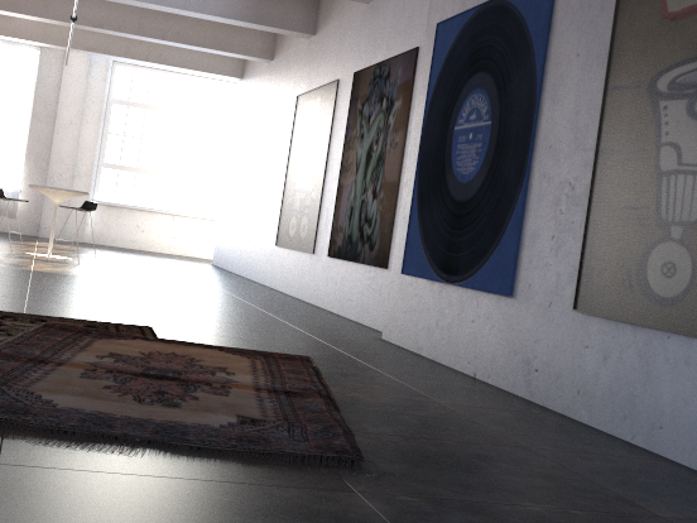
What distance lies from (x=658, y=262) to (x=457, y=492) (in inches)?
85.7

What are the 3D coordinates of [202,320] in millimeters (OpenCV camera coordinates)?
(-1163, 467, 8960)

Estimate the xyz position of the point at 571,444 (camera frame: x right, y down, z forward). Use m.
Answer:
(1.04, 0.85, 5.24)

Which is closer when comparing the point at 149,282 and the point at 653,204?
the point at 653,204

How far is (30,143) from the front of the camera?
73.0 feet

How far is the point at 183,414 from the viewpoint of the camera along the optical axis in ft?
14.3

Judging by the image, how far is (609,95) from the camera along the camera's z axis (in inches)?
244

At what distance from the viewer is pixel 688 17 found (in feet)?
18.1

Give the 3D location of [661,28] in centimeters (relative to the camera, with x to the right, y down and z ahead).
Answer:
(162, -121, 575)

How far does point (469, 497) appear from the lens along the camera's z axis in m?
3.76

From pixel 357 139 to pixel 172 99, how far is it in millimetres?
11884

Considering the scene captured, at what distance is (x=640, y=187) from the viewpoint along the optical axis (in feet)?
18.9

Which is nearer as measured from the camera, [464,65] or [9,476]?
[9,476]

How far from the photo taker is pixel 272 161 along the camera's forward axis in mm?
16691

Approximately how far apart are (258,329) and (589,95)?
354 centimetres

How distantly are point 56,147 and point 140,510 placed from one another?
66.1ft

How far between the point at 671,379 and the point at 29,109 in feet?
62.7

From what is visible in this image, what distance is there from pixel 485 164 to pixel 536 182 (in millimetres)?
872

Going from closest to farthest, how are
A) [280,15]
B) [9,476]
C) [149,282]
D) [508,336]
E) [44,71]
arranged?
[9,476] → [508,336] → [149,282] → [280,15] → [44,71]

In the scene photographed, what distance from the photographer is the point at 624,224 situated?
5.86m

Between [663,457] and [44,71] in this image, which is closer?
[663,457]

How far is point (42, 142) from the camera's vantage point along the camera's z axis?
22306 mm

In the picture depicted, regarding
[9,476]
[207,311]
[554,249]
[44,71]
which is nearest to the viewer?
[9,476]
